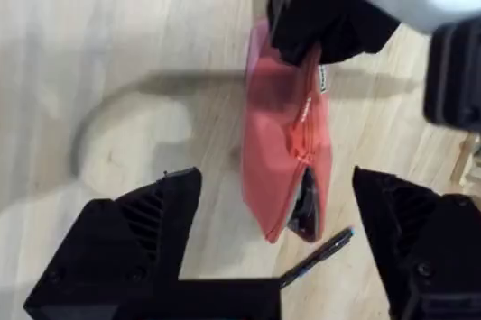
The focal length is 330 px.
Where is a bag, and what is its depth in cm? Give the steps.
Pixel: (286, 150)
Edge pixels: (243, 131), (328, 134)
Size in pixels = sqrt((328 - 243)**2 + (134 - 131)**2) = 85 px
Actual size ~ 8.5 cm
Distance from the camera = focal length * actual size / size in pixels = 330 * 8.5 / 85 = 33.0 cm
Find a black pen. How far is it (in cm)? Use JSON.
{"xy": [338, 242], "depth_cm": 42.1}
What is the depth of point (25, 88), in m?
0.314
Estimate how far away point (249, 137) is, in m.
0.330
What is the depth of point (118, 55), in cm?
32.2
